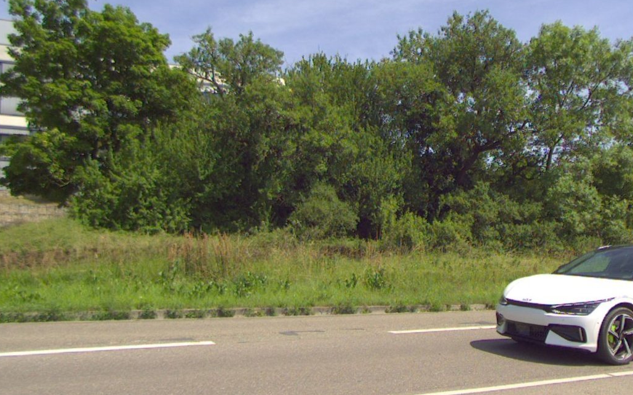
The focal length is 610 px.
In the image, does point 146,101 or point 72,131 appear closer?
point 72,131

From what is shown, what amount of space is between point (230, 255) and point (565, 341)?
8.86 metres

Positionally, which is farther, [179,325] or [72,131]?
[72,131]

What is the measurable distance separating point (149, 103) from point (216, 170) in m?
7.10

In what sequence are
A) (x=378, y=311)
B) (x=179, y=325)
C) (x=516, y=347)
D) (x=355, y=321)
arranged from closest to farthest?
1. (x=516, y=347)
2. (x=179, y=325)
3. (x=355, y=321)
4. (x=378, y=311)

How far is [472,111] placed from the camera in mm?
28655

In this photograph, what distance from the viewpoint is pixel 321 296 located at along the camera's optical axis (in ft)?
42.9

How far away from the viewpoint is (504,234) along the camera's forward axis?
2473 cm

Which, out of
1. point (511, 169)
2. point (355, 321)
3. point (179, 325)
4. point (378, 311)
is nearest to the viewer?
point (179, 325)

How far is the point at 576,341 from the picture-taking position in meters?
8.85

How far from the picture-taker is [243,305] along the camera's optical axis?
12146 millimetres

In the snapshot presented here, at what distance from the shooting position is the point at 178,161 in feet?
88.4

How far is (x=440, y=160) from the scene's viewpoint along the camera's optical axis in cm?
3069

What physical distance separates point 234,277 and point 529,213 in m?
17.1

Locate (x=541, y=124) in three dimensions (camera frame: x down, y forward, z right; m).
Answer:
(-3.10, 26.37, 9.95)

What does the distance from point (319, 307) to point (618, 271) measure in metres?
6.10

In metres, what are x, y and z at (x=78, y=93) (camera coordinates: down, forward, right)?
(-4.55, 29.07, -10.86)

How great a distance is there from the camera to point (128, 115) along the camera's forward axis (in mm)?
30878

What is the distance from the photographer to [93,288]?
13028mm

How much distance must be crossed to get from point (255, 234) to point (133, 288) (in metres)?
10.9

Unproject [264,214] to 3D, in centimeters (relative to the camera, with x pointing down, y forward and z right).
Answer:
(70, 2607, -218)

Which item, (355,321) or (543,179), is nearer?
(355,321)

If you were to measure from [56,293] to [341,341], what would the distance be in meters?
5.86
